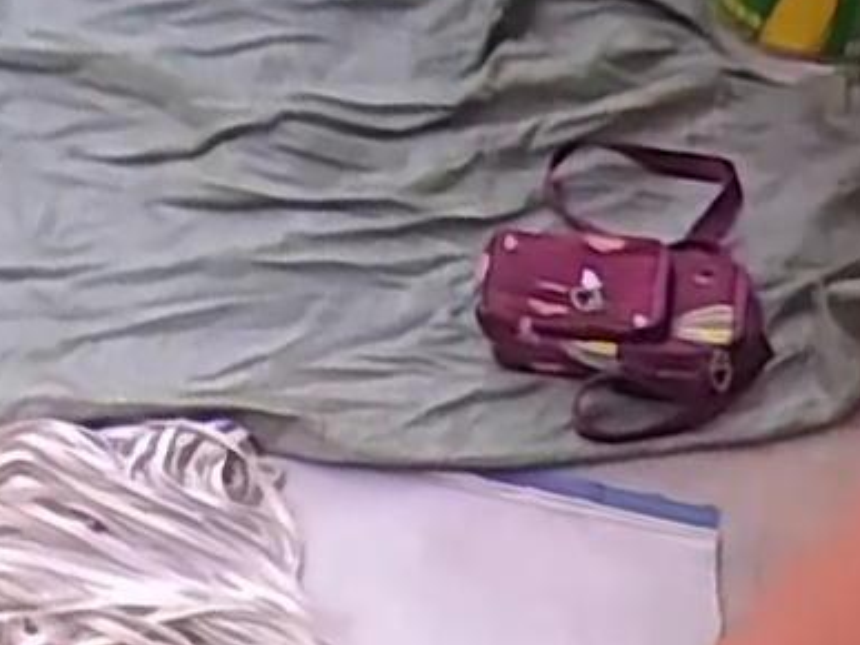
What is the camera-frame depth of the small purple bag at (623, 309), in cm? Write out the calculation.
Edges: (620, 140), (620, 444)
True size parallel to the image plane ≈ 22.2 cm
Size in the image = 444 − 140 = 304 px
Focal length ≈ 1500 px
Distance from the camera = focal length × true size / size in the image = 1500 × 22.2 / 304 = 109.5 cm
